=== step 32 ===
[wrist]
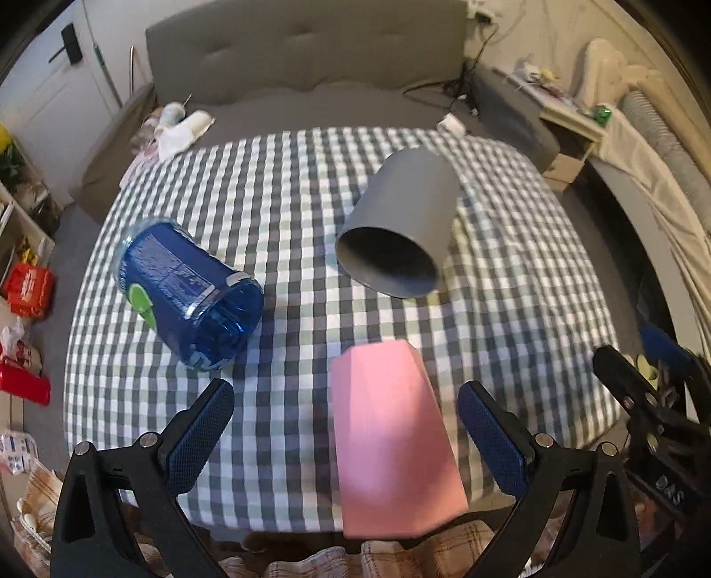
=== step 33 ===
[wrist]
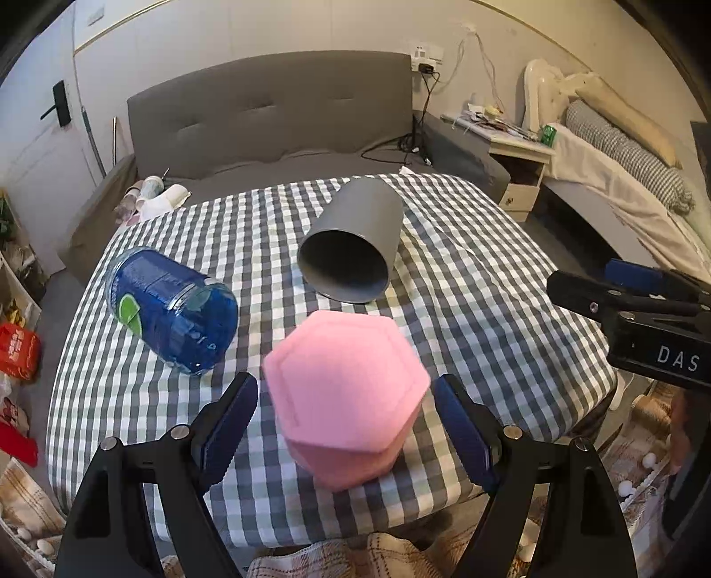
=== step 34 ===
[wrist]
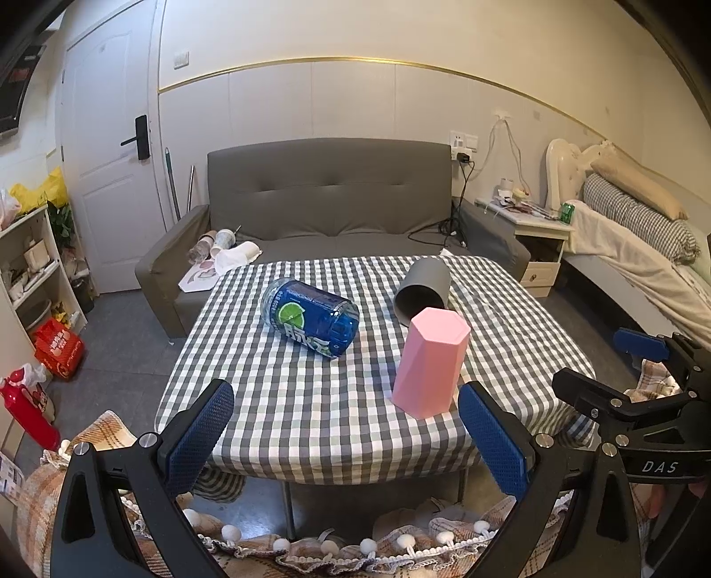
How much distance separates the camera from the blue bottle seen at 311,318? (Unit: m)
0.300
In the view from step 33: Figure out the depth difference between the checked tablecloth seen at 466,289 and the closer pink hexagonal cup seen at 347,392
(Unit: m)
0.159
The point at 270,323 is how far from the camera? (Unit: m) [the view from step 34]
0.338
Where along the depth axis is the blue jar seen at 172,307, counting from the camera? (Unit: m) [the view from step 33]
0.136
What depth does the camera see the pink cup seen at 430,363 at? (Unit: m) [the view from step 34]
0.216
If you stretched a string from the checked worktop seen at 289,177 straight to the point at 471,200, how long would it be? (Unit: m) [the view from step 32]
0.186
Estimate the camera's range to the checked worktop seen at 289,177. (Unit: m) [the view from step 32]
0.253
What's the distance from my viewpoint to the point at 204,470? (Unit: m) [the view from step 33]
0.061
